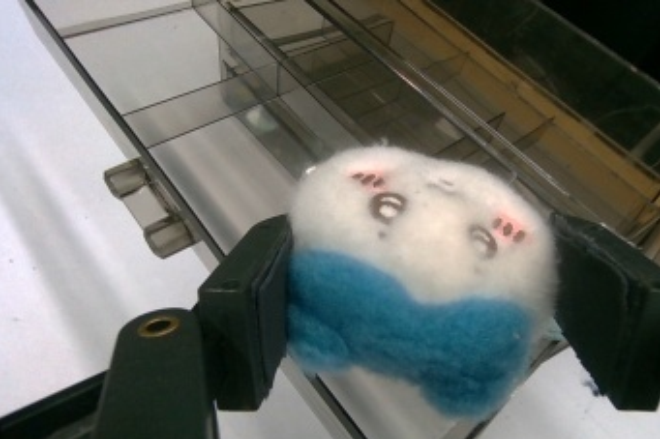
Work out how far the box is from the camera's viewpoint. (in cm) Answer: I'd estimate 16.7 cm.
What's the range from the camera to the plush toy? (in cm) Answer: It's about 7.6 cm away.
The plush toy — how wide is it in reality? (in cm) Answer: That'd be about 5.7 cm.
